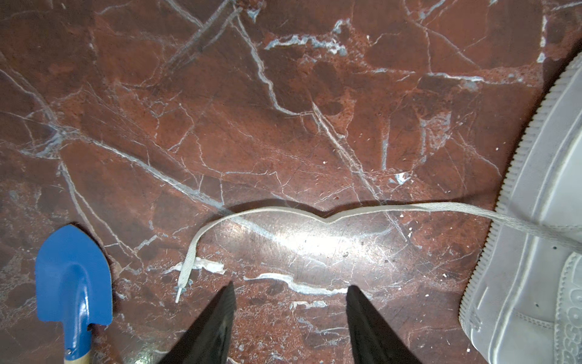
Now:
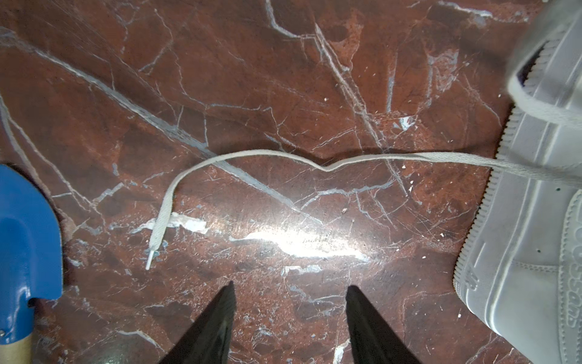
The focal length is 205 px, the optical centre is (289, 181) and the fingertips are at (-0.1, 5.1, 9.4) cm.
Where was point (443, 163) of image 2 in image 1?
[441, 211]
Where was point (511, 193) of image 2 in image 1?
[511, 244]
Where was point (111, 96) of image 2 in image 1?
[147, 170]
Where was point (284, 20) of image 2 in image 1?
[285, 102]
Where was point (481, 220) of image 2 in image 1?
[484, 264]
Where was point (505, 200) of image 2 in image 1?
[505, 249]
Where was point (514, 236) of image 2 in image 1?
[515, 285]
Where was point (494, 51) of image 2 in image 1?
[488, 110]
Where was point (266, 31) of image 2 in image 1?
[270, 112]
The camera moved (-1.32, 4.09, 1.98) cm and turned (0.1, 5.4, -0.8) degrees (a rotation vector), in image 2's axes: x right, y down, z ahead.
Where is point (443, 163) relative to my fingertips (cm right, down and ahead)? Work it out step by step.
Same point in image 1: (441, 211)
Lens distortion: small
With the camera's turn undone = (441, 211) rotated by (-0.1, -5.4, 0.8) degrees = (413, 211)
Parallax in y = 211 - 163 = 48 px
Pixels from centre = 211 - 181 = 30 px
Depth = (focal length × move down - pixels from centre × move ahead) / parallax = (205 × 4.09 - 30 × 1.98) / 48 = (838.45 - 59.4) / 48 = 779.05 / 48 = 16.2 cm
Right of the camera = (x - centre x) × depth / focal length = (443 - 289) × 16.2 / 205 = 12.2 cm
Down from the camera = (y - centre y) × depth / focal length = (163 - 181) × 16.2 / 205 = -1.4 cm
Offset = (right, down, depth) - fingertips = (12.2, -1.4, 16.2) - (-0.1, 5.1, 9.4) = (12.3, -6.5, 6.8) cm
If I closed now, would that point be between the fingertips? no
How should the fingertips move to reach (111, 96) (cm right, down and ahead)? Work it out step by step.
Same point in image 1: (147, 170)
Lens distortion: small
With the camera's turn undone = (147, 170) rotated by (-0.1, -5.4, 0.8) degrees = (117, 167)
Parallax in y = 167 - 96 = 71 px
Pixels from centre = 167 - 181 = -14 px
Depth = (focal length × move down - pixels from centre × move ahead) / parallax = (205 × 4.09 - (-14) × 1.98) / 71 = (838.45 - (-27.72)) / 71 = 866.17 / 71 = 12.2 cm
Right of the camera ≈ -10.7 cm
Down from the camera ≈ -4.7 cm
Offset = (right, down, depth) - fingertips = (-10.7, -4.7, 12.2) - (-0.1, 5.1, 9.4) = (-10.6, -9.8, 2.8) cm
If I closed now, would that point be between the fingertips? no
